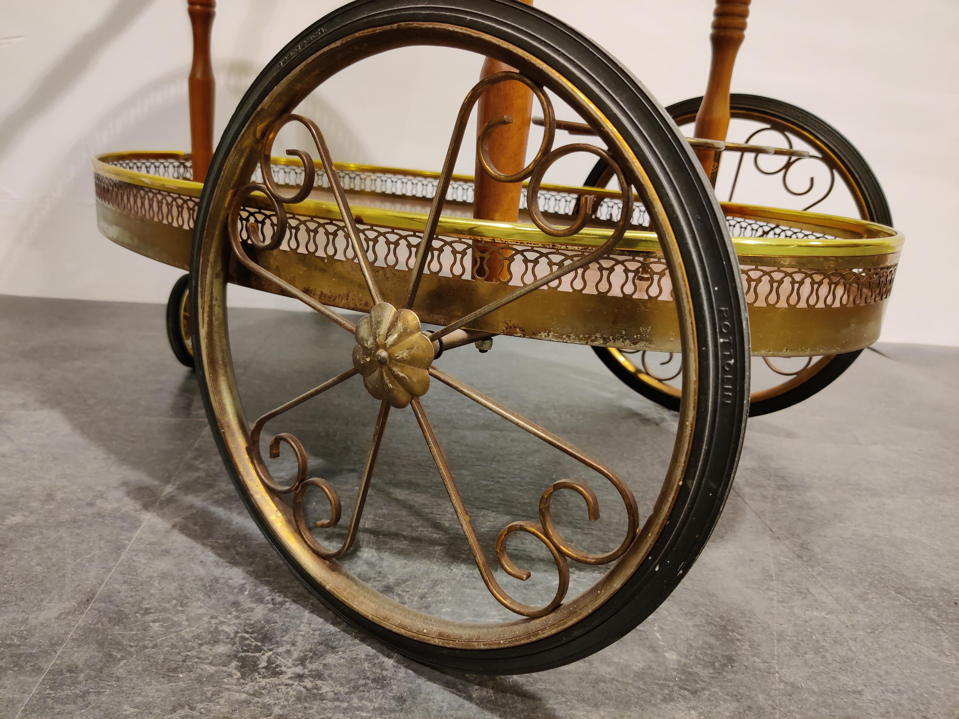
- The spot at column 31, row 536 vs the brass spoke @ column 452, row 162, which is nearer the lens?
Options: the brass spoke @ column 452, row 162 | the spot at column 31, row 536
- the brass spoke @ column 452, row 162
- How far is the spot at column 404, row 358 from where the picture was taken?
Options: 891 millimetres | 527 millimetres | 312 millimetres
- 527 millimetres
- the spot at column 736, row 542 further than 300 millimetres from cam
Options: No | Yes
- Yes
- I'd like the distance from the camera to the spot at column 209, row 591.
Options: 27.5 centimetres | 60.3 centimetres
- 60.3 centimetres
